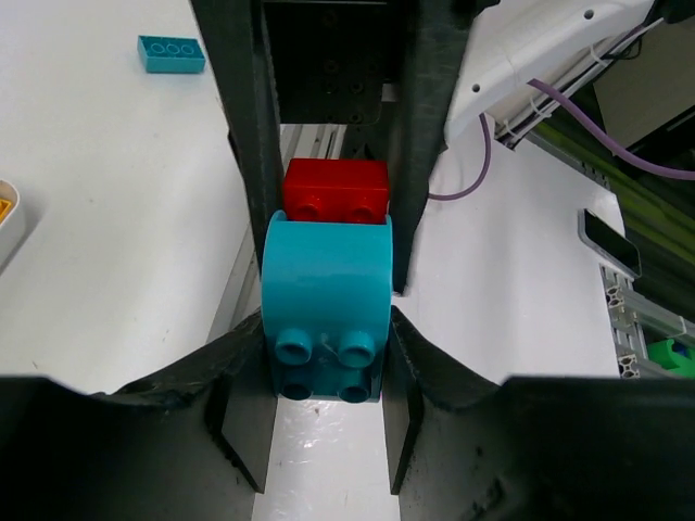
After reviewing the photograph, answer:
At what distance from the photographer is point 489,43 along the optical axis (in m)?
0.376

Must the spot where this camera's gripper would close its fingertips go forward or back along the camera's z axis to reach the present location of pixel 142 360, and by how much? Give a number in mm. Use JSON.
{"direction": "forward", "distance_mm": 191}

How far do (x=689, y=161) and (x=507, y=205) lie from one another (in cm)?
414.8

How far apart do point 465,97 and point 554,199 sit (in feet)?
1.477

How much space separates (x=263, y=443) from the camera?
11.8 cm

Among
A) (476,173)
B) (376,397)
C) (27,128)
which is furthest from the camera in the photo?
(476,173)

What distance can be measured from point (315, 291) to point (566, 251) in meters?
0.695

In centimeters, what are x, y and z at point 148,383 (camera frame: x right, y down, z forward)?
(-3.6, 2.2, 7.7)

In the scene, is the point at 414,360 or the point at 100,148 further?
the point at 100,148

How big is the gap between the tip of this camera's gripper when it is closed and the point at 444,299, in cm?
39.6

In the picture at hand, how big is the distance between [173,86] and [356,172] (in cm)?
42.2

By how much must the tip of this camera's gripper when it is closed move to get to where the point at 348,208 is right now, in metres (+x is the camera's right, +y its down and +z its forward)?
(0.006, -0.033, -0.021)

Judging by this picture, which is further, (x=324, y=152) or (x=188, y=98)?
(x=324, y=152)

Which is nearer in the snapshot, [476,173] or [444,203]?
[444,203]

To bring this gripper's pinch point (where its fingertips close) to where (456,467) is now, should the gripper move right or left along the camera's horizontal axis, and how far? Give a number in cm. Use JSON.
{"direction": "right", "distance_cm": 2.1}

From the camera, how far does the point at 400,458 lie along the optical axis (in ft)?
0.298

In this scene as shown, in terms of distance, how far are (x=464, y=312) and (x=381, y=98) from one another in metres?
0.408

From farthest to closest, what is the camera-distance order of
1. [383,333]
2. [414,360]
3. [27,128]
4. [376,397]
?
[27,128], [376,397], [383,333], [414,360]

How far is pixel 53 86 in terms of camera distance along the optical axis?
0.401m

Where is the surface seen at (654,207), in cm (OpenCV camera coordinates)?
(220.8, -40.8, 303.6)

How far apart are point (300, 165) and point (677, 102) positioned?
11.114 ft

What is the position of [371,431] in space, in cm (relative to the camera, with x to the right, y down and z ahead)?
(2.3, 15.9, 40.4)

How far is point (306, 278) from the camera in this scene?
0.108 meters

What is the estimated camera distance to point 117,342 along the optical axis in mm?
338

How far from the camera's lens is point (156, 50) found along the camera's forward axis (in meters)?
0.458

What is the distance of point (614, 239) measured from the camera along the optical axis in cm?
76.6

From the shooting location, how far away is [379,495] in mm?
382
